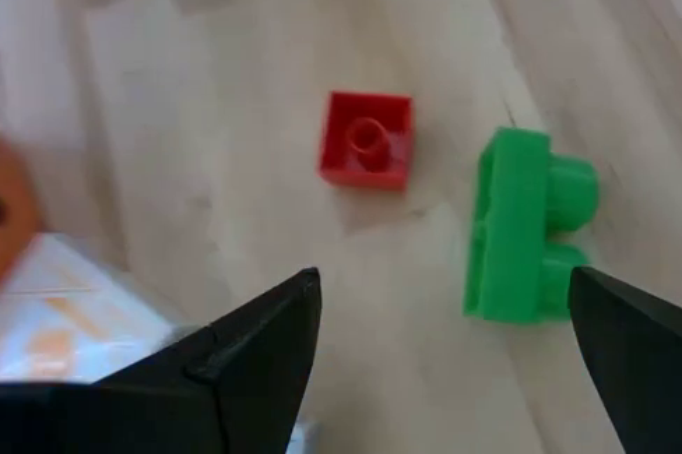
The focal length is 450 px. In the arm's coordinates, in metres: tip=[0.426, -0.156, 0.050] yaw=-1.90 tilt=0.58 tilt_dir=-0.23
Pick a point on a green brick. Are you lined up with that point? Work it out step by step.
Green brick: at (523, 243)
Where the gripper would land: (444, 294)
Gap right in the image ≈ 0.024 m
Gap up in the image ≈ 0.013 m
Image right, in the arm's axes = (cos(yaw), sin(yaw)) = (cos(-1.90), sin(-1.90)) = (-0.323, -0.946)
Image up, in the arm's axes = (-sin(yaw), cos(yaw)) = (0.946, -0.323)
Move = gap right × image right + gap up × image up = 0.024 × (-0.323, -0.946) + 0.013 × (0.946, -0.323) = (0.005, -0.027) m
Goal = tip + move = (0.426, -0.156) + (0.005, -0.027) = (0.431, -0.183) m
Distance to move = √(0.005² + (-0.027)²) = 0.027 m
Lined up (within 0.02 m)? 0.027 ≥ 0.02, so no
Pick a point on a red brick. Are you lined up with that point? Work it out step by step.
Red brick: at (368, 140)
Where the gripper would land: (444, 294)
Gap right in the image ≈ -0.027 m
Gap up in the image ≈ 0.054 m
Image right, in the arm's axes = (cos(yaw), sin(yaw)) = (cos(-1.90), sin(-1.90)) = (-0.323, -0.946)
Image up, in the arm's axes = (-sin(yaw), cos(yaw)) = (0.946, -0.323)
Move = gap right × image right + gap up × image up = -0.027 × (-0.323, -0.946) + 0.054 × (0.946, -0.323) = (0.060, 0.008) m
Goal = tip + move = (0.426, -0.156) + (0.060, 0.008) = (0.486, -0.148) m
Distance to move = √(0.060² + 0.008²) = 0.061 m
Lined up (within 0.02 m)? 0.061 ≥ 0.02, so no
